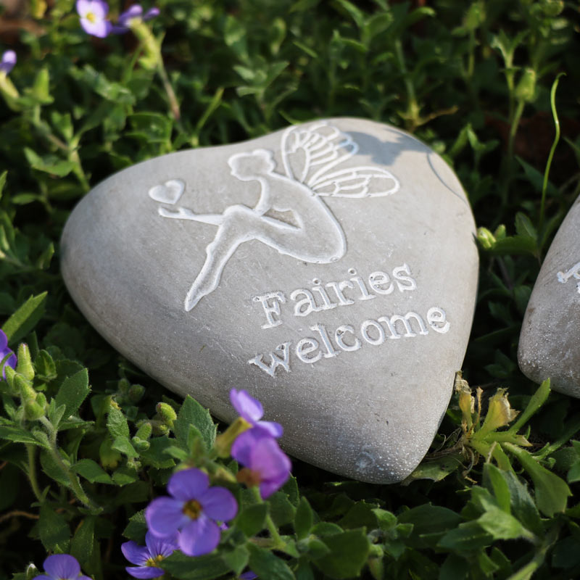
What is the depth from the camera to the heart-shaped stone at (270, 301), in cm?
42.3
